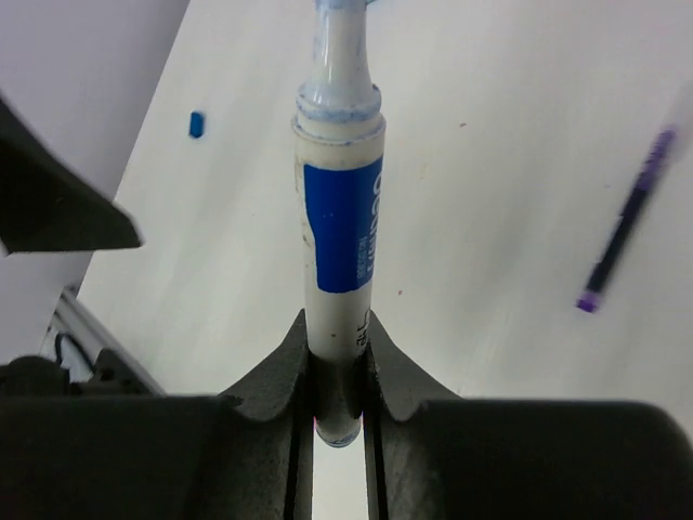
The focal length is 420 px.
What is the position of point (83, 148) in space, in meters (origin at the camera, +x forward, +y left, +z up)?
(0.660, 0.410, 0.177)

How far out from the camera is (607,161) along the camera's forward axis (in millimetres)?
258

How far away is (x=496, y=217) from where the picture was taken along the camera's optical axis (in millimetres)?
292

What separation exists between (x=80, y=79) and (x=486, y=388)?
702 millimetres

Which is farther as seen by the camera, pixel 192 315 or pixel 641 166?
pixel 192 315

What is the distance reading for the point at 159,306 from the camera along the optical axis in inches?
20.37

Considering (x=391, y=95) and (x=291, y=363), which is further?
(x=391, y=95)

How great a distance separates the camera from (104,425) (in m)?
0.03

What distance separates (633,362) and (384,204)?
201 mm

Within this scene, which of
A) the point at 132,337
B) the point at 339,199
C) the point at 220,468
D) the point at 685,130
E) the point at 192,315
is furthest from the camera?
the point at 132,337

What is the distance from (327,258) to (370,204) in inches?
0.51

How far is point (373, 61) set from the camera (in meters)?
0.39

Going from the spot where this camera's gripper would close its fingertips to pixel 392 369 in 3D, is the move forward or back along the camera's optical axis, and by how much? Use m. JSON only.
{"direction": "back", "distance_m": 0.055}

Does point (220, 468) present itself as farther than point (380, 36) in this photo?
No

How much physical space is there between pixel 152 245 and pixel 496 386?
0.47 meters

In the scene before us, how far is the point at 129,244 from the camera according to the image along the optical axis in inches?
6.24

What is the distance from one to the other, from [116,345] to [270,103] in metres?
0.37

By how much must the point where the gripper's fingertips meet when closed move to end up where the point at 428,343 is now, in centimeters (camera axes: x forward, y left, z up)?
(15.3, -6.2, -3.8)

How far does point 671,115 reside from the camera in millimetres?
243

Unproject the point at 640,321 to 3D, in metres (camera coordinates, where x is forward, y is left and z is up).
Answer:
(0.231, -0.163, -0.033)

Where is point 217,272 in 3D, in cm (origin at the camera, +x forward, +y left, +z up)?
(46.4, 13.9, -1.2)

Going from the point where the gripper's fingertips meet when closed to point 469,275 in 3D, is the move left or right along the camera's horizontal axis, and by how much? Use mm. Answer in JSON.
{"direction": "right", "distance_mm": 89}

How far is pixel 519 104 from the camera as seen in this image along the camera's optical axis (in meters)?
0.30

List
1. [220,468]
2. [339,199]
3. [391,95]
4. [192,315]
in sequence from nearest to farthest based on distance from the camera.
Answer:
[220,468]
[339,199]
[391,95]
[192,315]

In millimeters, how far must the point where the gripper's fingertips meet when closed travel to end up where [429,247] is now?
183

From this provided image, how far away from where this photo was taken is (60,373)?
1.410 ft

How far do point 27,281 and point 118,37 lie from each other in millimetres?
408
